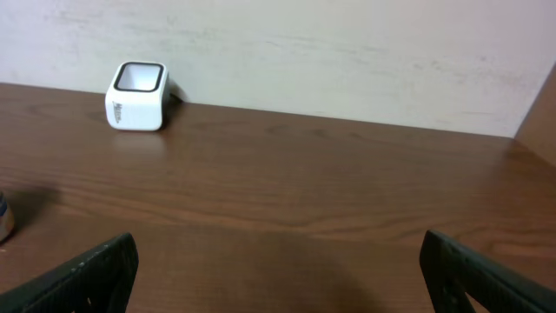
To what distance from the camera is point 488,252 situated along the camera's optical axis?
1.079 ft

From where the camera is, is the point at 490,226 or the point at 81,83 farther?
the point at 81,83

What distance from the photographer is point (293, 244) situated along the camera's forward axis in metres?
0.309

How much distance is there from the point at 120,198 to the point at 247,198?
0.506ft

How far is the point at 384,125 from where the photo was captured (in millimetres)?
621

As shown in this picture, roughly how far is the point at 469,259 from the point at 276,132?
0.471 metres

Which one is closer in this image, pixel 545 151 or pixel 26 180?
pixel 26 180

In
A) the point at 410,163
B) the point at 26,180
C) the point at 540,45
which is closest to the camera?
the point at 26,180

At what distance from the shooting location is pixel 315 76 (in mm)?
576

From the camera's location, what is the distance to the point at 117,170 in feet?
1.269

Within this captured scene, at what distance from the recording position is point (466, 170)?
0.490 meters

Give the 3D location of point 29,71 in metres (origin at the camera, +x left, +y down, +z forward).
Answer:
(0.509, -0.173, 0.577)

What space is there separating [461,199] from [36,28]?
0.804m

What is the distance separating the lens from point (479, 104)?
600 millimetres

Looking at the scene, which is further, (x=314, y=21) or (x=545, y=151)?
(x=545, y=151)

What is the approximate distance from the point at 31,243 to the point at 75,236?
1.41 inches

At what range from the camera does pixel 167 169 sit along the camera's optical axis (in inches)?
15.79

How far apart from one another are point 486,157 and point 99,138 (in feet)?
2.291

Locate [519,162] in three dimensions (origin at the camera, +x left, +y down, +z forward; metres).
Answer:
(-0.474, 0.013, 0.543)

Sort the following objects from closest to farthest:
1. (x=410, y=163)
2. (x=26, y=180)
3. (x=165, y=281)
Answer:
(x=165, y=281) → (x=26, y=180) → (x=410, y=163)

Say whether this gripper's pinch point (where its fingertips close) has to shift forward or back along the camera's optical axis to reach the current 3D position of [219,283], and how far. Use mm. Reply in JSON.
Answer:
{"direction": "forward", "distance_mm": 165}

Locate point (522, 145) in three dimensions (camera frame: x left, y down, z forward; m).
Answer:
(-0.539, -0.021, 0.609)

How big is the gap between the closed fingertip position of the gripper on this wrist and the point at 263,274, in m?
0.196

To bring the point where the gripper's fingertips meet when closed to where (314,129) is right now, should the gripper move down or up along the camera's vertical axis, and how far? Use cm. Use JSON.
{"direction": "up", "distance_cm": 8.5}

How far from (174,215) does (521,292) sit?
0.321 meters

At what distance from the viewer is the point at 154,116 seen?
1.549 ft

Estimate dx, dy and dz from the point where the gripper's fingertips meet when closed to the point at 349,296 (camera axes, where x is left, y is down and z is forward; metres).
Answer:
(-0.069, 0.097, 0.167)
